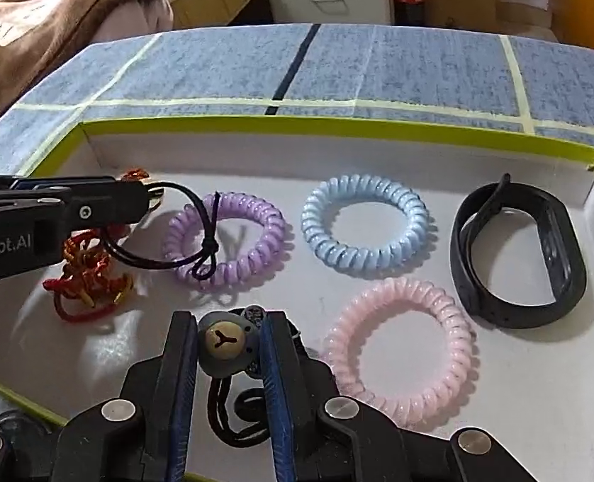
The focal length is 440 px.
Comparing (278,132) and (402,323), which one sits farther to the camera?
(278,132)

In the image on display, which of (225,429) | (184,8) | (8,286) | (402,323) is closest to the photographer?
(225,429)

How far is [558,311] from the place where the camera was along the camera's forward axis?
0.447ft

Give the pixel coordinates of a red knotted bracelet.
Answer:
[86,291]

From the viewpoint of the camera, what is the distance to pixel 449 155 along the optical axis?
0.598 ft

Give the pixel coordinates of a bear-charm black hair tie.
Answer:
(226,344)

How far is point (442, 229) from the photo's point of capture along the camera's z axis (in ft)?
0.588

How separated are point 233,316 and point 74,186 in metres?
0.079

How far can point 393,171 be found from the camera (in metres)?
0.194

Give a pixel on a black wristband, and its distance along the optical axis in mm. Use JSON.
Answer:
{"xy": [522, 255], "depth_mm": 165}

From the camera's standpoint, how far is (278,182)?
0.688ft

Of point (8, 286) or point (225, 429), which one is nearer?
point (225, 429)

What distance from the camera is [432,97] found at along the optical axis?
0.245 metres

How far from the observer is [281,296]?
16.8 cm

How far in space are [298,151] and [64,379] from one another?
144 millimetres

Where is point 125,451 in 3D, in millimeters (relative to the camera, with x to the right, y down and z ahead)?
(-29, 38, 66)

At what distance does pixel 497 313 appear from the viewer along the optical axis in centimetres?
14.0

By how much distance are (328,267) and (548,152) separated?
4.35 inches

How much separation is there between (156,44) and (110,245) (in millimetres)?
262

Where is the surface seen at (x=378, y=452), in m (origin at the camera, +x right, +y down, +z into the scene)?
(0.015, 0.036, 0.067)
